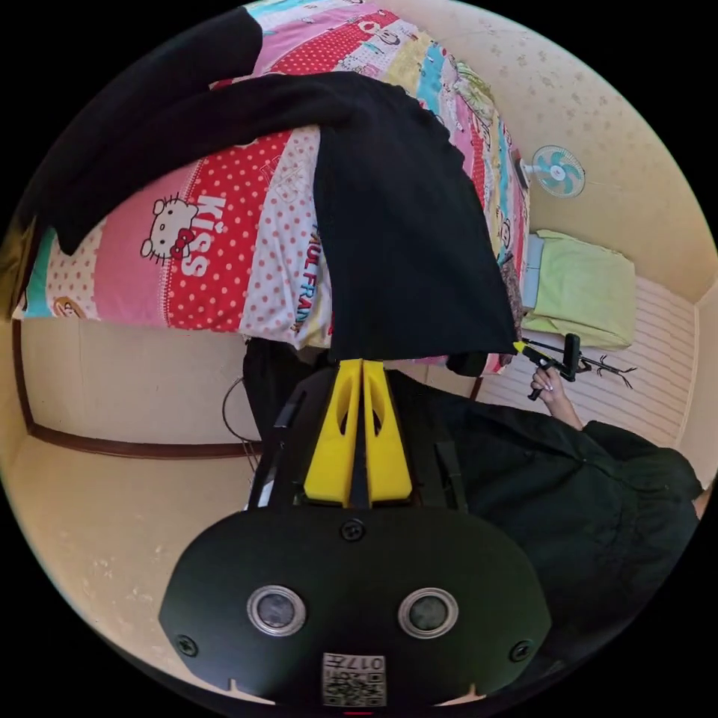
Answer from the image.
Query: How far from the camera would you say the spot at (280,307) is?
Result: 31.1cm.
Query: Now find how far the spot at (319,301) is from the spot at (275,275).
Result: 8.9cm.
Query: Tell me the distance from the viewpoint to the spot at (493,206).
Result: 67.4cm.
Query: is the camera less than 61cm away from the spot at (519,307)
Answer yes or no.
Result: No.
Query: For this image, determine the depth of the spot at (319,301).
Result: 34.8cm.
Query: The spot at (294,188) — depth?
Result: 25.3cm.
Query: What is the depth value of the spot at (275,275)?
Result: 28.5cm.
